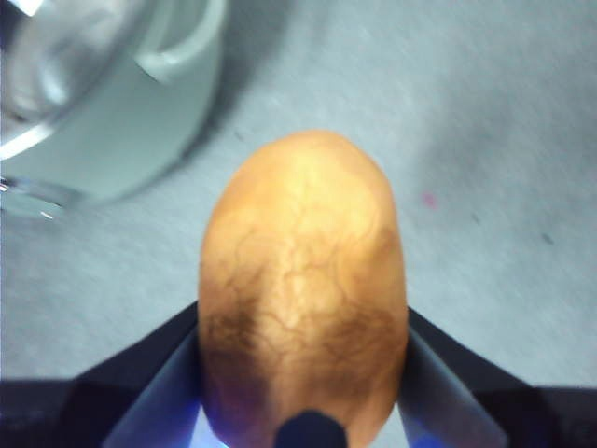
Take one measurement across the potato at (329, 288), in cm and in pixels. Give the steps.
True span ~ 4.7 cm
Edges: (199, 288), (405, 288)
Apparent span = 405 - 199 = 206 px
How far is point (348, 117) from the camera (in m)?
0.339
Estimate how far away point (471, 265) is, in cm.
32.1
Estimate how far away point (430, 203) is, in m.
0.328
